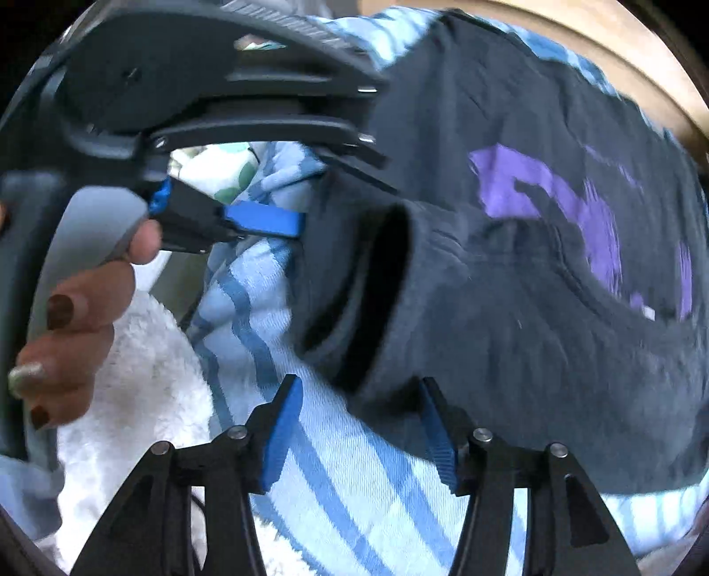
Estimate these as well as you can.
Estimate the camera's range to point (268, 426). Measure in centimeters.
8.1 cm.
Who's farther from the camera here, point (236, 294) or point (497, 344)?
Point (236, 294).
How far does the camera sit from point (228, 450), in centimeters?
6.6 cm.
